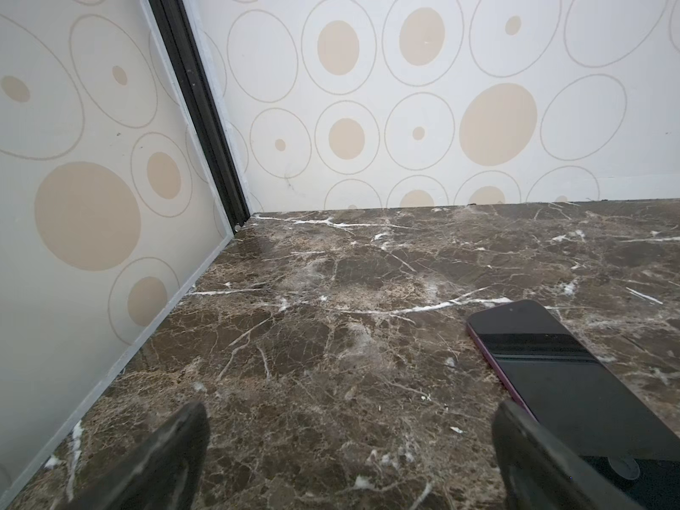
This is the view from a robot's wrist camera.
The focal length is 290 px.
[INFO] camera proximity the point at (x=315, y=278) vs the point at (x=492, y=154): point at (x=315, y=278)
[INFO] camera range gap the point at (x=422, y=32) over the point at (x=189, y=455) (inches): 11.1
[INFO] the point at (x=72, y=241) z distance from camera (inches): 11.4
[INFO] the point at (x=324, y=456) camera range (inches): 7.4
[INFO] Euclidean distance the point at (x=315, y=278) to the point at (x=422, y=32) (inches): 12.9
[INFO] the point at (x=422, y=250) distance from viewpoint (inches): 13.9
